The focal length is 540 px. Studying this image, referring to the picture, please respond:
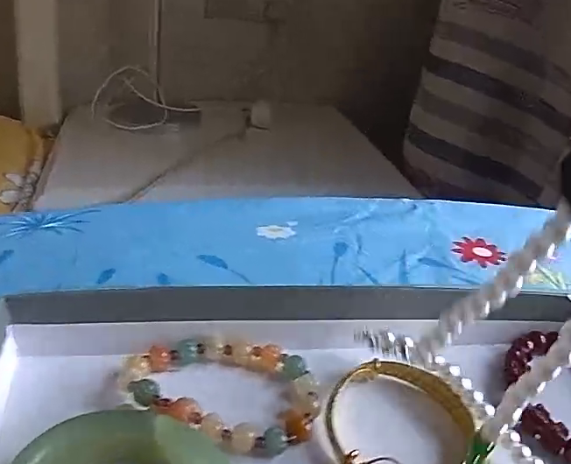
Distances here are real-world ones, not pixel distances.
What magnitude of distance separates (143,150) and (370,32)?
52.5cm

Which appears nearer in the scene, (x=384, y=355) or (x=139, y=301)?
(x=139, y=301)

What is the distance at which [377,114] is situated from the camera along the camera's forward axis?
110.6cm

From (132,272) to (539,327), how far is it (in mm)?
204

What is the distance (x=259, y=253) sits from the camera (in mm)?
289

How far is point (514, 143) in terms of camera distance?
77.4cm

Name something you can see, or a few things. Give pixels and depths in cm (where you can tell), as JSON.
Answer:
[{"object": "multi-stone bead bracelet", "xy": [221, 397]}, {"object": "gold bangle", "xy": [396, 424]}, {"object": "nightstand", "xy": [243, 157], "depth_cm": 77.9}]

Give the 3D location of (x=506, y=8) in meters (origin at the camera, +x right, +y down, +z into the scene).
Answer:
(0.324, -0.345, 0.706)

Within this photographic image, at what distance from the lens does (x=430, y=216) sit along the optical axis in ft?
1.16

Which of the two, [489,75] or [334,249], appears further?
[489,75]

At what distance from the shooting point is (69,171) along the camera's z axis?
69.3 cm

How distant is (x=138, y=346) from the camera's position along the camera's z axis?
0.668ft

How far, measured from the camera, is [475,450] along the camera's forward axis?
17.3 centimetres

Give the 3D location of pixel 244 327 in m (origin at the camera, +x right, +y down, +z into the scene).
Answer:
(-0.016, 0.038, 0.213)

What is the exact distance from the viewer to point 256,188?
69.9cm

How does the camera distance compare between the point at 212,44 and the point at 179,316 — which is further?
the point at 212,44

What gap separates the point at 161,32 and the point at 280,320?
0.84 metres

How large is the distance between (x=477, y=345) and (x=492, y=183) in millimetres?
621
